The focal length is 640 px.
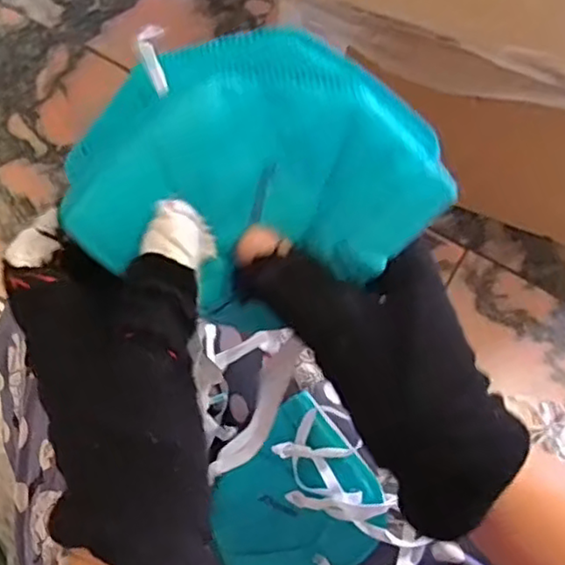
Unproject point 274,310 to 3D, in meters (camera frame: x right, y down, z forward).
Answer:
(-0.005, 0.014, 0.264)

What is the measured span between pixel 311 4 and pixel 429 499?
0.425 meters

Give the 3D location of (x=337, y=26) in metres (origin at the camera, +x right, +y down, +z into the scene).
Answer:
(0.038, -0.197, 0.577)

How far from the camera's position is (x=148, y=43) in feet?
0.728

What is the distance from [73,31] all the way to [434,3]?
692 mm

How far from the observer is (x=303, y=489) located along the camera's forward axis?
1.241 ft

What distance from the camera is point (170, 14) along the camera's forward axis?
42.86 inches

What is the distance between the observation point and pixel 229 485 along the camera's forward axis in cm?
38.4

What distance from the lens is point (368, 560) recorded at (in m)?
0.379

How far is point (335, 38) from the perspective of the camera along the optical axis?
1.923 ft

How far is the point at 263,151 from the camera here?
0.822 feet

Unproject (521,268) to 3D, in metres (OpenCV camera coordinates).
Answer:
(0.327, -0.006, 0.975)

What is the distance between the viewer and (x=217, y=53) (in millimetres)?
234

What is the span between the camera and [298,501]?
377mm
